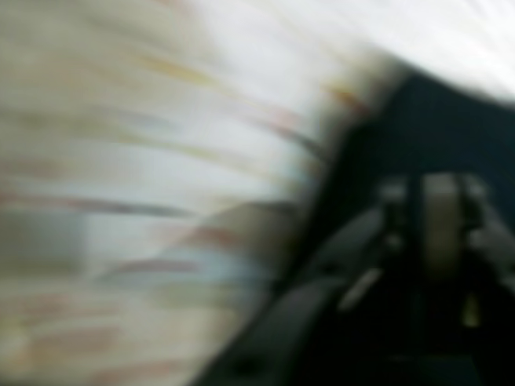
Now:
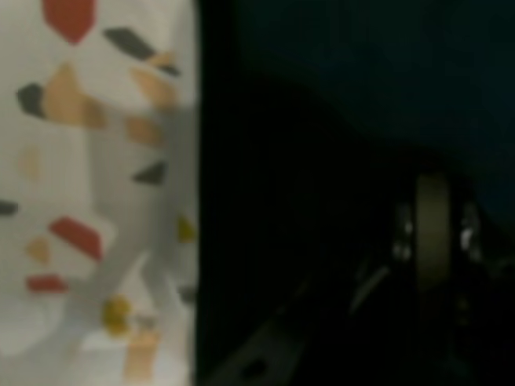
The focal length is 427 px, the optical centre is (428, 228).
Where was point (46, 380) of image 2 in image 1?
[126, 345]
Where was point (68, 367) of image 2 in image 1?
[144, 337]
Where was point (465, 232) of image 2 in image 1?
on the gripper
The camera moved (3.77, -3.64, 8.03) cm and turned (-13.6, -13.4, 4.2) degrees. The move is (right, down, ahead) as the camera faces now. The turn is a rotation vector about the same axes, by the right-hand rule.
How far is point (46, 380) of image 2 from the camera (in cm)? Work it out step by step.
In image 1: (126, 345)
Lens distortion: too large to triangulate
Depth by eye: about 12.9 cm
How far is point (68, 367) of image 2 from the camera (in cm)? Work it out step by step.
In image 1: (144, 337)
Lens distortion: small
With the camera's turn undone = (144, 337) rotated by (13.6, 13.4, -4.2) degrees = (281, 241)
Parallax in x = 281 - 68 = 213 px
Pixels from centre = 281 - 428 = -147 px
Depth = (focal length * move right - pixels from centre * move ahead) / parallax = (427 * 3.77 - (-147) * 8.03) / 213 = (1609.79 - (-1180.41)) / 213 = 2790.2 / 213 = 13.1 cm
